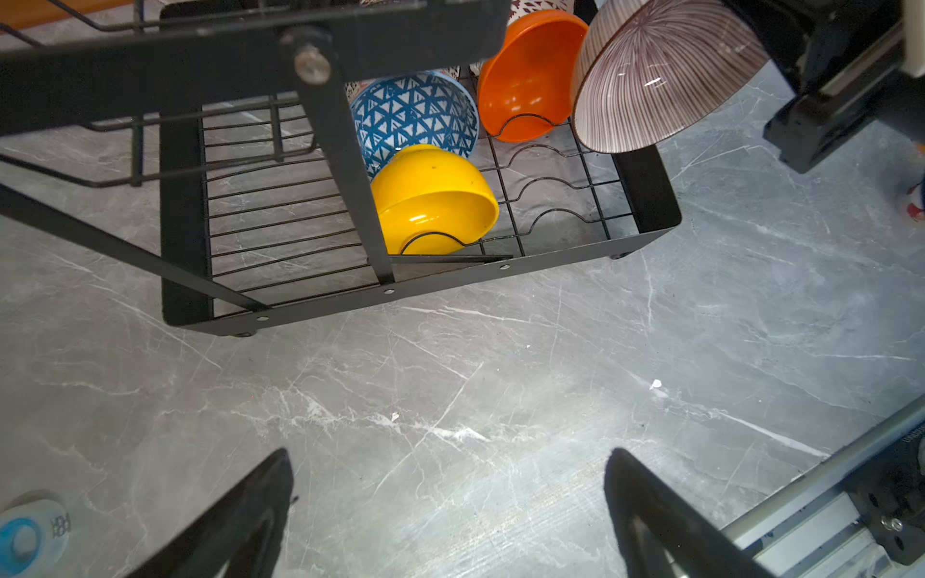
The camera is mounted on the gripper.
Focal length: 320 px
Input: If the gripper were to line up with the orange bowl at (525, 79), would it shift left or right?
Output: right
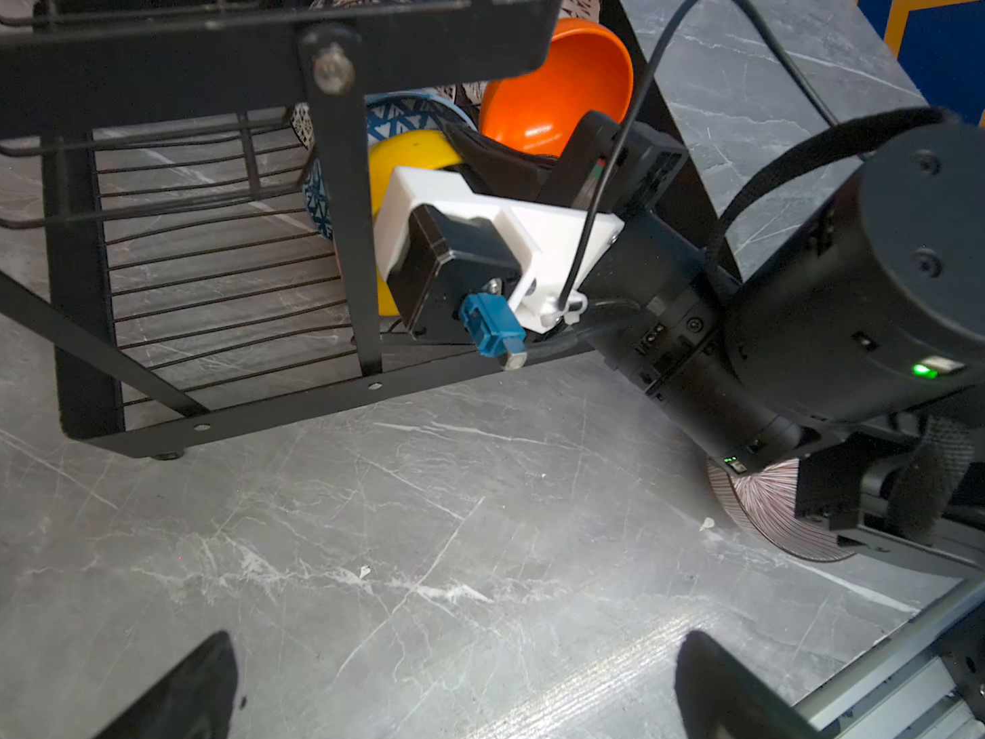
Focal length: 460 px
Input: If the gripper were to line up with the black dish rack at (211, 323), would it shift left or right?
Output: left
